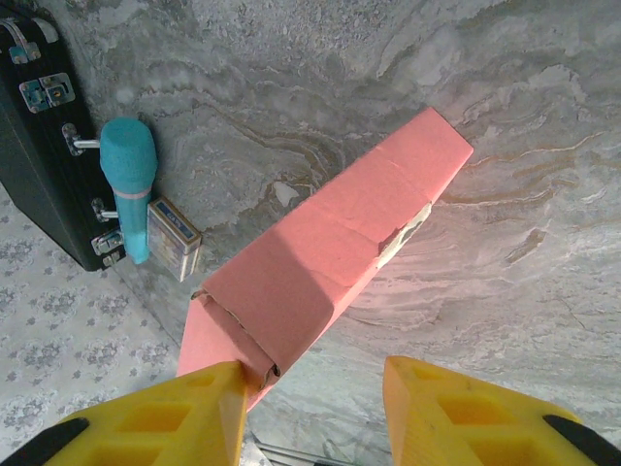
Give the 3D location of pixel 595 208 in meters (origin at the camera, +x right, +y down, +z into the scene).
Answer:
(0.110, -0.010, 0.146)

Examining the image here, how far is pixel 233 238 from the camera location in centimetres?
33.9

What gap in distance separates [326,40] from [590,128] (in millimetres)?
116

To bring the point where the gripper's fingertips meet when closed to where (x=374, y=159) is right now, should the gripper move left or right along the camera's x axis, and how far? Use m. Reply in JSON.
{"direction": "right", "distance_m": 0.020}

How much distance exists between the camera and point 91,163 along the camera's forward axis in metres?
0.40

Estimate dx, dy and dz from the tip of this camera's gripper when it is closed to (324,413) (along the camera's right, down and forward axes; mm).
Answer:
(13, 168, 335)

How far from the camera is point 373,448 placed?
399 mm

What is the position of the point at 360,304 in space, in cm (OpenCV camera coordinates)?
(3.5, 5.1, 27.4)

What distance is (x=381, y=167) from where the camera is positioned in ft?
0.42

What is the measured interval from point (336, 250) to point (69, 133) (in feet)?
1.22

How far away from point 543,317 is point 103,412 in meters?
0.19

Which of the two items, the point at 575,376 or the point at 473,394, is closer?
the point at 473,394

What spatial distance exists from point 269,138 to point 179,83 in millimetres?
86

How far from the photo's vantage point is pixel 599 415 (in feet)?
0.65

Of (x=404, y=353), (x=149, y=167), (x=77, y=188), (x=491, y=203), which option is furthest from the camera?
(x=77, y=188)

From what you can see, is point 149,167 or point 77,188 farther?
point 77,188

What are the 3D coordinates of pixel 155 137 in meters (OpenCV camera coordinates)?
(-0.136, -0.084, 0.328)

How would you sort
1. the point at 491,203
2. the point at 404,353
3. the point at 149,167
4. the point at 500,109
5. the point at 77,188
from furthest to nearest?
the point at 77,188 → the point at 149,167 → the point at 404,353 → the point at 491,203 → the point at 500,109

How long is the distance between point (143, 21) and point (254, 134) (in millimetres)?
111

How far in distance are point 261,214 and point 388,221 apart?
183 millimetres

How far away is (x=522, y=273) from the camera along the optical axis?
0.18 m

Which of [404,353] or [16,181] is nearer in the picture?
[404,353]

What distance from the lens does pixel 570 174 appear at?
0.14 metres

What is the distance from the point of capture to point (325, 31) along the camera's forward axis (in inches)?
6.93

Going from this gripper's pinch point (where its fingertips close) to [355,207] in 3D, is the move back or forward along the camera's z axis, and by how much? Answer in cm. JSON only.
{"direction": "forward", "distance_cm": 2.3}

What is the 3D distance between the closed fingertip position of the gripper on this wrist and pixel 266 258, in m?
0.03

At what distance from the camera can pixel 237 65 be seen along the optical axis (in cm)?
22.2
